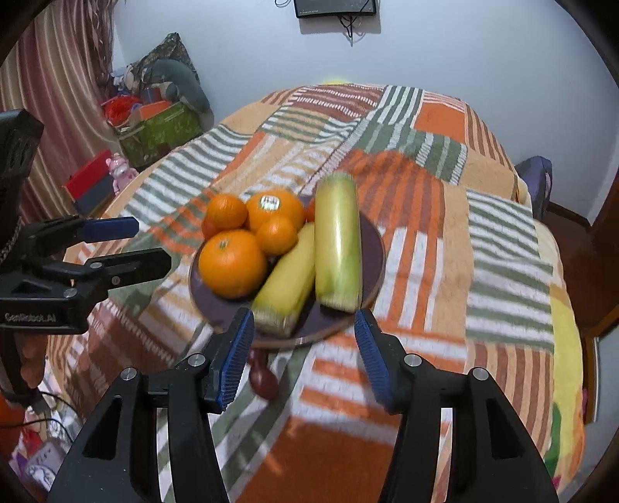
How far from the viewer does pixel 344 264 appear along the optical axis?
0.542 ft

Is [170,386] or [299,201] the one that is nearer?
[170,386]

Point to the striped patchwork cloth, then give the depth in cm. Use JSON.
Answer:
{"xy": [445, 216], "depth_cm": 23.6}

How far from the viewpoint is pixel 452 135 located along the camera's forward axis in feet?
1.215

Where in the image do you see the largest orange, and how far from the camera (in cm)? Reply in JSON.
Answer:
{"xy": [232, 262], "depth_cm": 18.8}

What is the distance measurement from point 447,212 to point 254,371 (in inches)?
10.12

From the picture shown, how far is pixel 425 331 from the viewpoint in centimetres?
17.2

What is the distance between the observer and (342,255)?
16.8 cm

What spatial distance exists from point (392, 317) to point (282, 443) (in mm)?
128

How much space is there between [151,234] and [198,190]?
0.123 m

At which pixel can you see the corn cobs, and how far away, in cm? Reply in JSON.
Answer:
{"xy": [337, 240], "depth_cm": 17.3}

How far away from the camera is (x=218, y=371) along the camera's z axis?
0.071 metres

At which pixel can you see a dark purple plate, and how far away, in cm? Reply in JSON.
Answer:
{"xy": [371, 251], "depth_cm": 21.4}

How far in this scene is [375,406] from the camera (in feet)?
0.447

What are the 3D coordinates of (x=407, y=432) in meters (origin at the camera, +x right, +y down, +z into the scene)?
(0.027, 0.045, 0.045)

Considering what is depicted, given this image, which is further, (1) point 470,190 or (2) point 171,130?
(2) point 171,130

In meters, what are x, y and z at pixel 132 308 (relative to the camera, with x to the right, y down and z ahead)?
(-0.192, 0.059, 0.216)

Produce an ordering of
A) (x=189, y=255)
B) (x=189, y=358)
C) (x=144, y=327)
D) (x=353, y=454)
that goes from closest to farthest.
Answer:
(x=189, y=358) < (x=353, y=454) < (x=144, y=327) < (x=189, y=255)

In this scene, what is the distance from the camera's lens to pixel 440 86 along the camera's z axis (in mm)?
831

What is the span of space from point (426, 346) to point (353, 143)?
343 mm

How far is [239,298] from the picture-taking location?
0.209 metres
